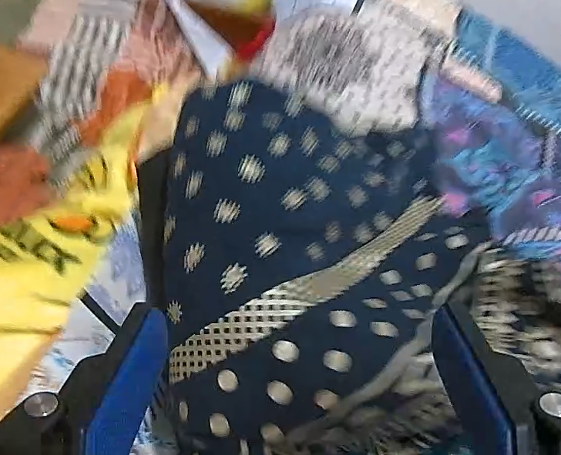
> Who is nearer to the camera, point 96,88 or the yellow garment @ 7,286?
The yellow garment @ 7,286
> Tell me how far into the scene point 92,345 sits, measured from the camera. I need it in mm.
Around 265 millimetres
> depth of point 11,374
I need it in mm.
Around 227 millimetres
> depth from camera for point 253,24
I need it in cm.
Around 76.4 centimetres
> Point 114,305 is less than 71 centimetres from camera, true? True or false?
True
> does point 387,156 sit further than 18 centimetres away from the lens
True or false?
True
